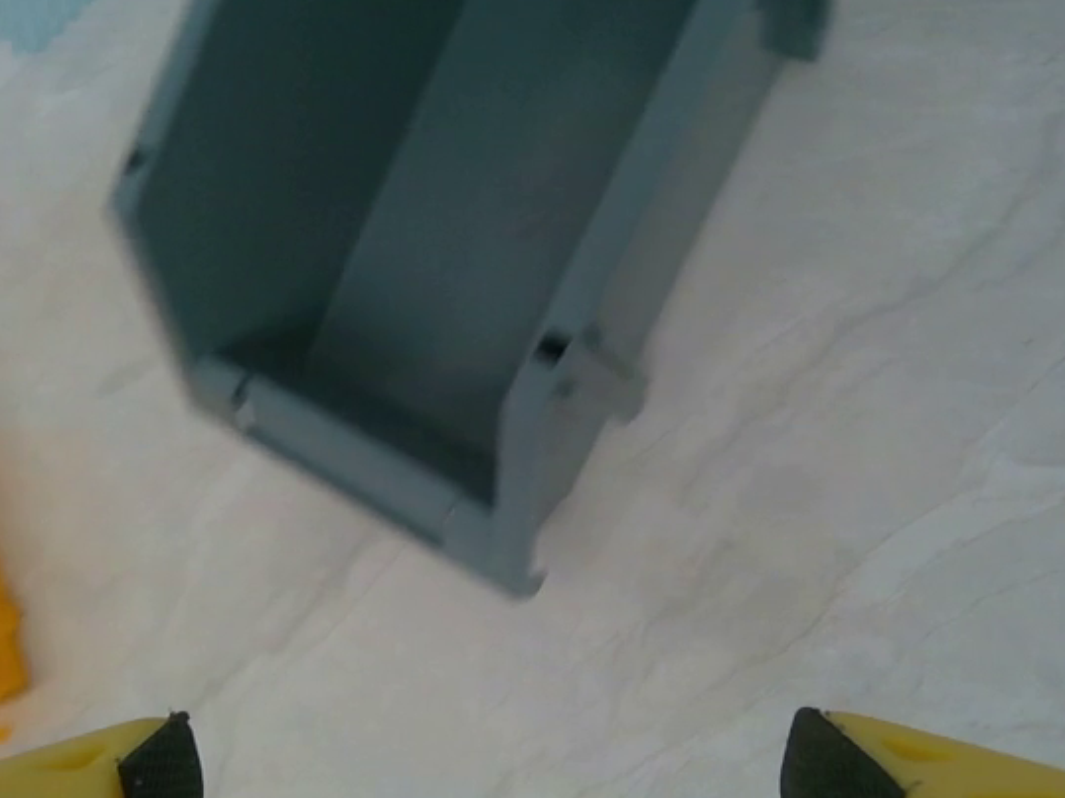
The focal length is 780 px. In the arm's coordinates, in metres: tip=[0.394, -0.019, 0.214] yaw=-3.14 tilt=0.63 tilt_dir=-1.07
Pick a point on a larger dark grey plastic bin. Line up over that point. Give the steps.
Larger dark grey plastic bin: at (413, 208)
Going straight down, the gripper lands at: (669, 602)
Offset right in the picture ≈ -0.098 m
Offset up in the picture ≈ 0.160 m
Picture right, in the arm's axes = (cos(yaw), sin(yaw)) = (cos(-3.14), sin(-3.14)) = (-1.000, -0.002)
Picture up, in the arm's axes = (-sin(yaw), cos(yaw)) = (0.002, -1.000)
Move = offset right * picture right + offset up * picture up = -0.098 * (-1.000, -0.002) + 0.160 * (0.002, -1.000) = (0.098, -0.160) m
New position = tip + move = (0.394, -0.019) + (0.098, -0.160) = (0.492, -0.179) m
Length of the move = sqrt(0.098^2 + (-0.160)^2) = 0.188 m
Lined up before the move (within 0.02 m)? 0.188 >= 0.02, so no
